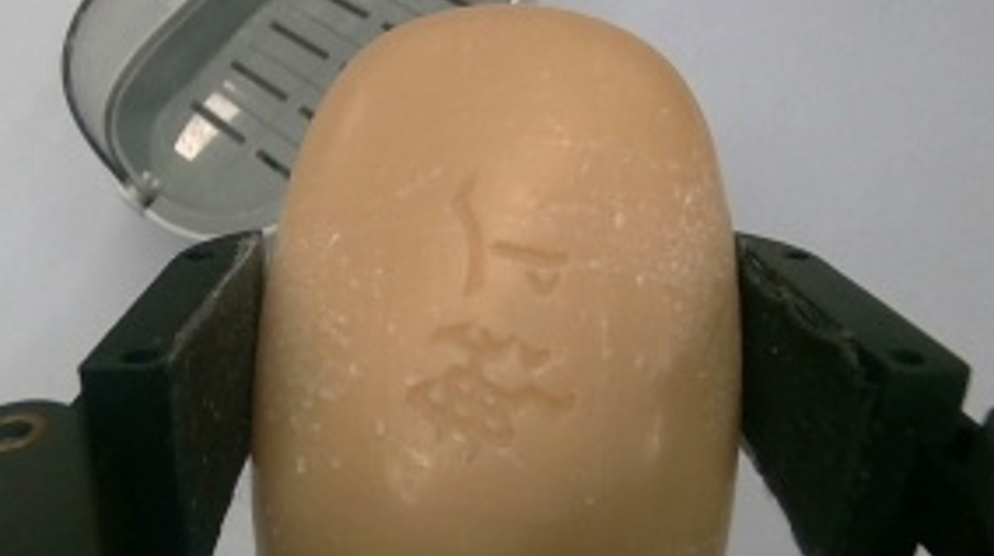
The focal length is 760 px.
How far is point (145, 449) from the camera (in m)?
0.071
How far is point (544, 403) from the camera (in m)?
0.073
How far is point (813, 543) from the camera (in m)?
0.079
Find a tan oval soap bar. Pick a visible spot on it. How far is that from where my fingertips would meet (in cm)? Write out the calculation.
Where the fingertips would meet: pixel (474, 271), depth ≈ 10.8 cm
Tan oval soap bar: pixel (498, 368), depth ≈ 7.3 cm
Ahead = object depth − fingertip depth = 7.3 − 10.8 = -3.5 cm
Right of the fingertips ≈ 0.1 cm
Down from the fingertips ≈ 1.1 cm
Distance = √(ahead² + right² + down²) = √((-3.5)² + 0.1² + 1.1²) = 3.7 cm
